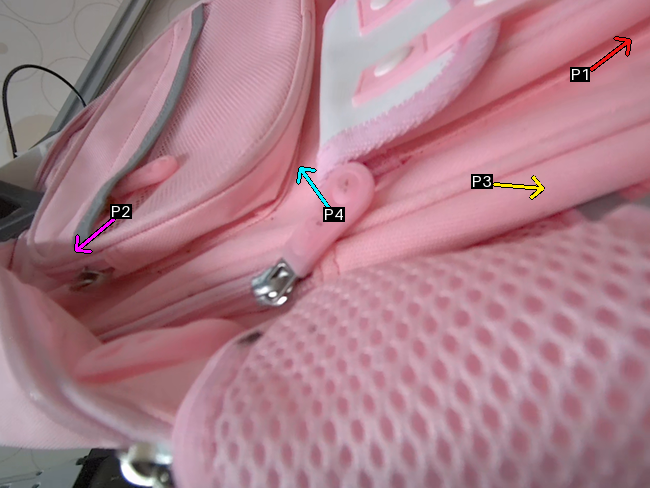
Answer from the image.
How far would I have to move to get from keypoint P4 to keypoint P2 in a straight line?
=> 93 millimetres
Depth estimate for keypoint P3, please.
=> 67 millimetres
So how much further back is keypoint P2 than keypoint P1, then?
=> 80 millimetres
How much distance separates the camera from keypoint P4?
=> 133 millimetres
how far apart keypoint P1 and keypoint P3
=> 42 millimetres
